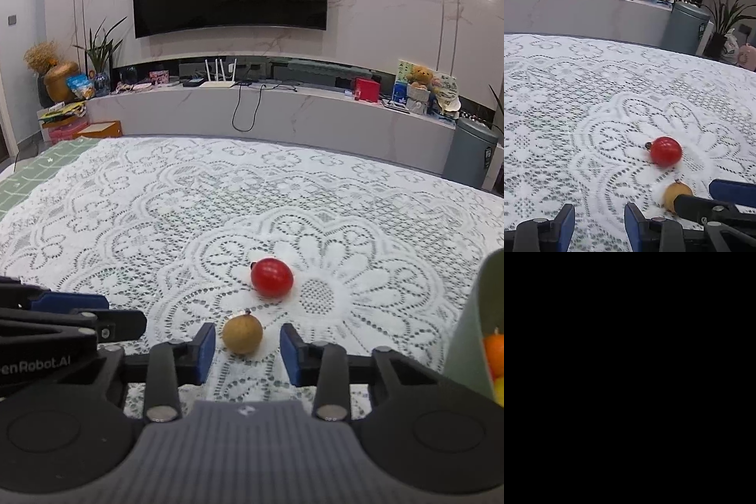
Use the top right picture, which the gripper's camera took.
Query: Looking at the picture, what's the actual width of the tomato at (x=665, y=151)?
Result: 0.033 m
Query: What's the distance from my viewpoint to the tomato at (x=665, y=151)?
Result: 0.239 m
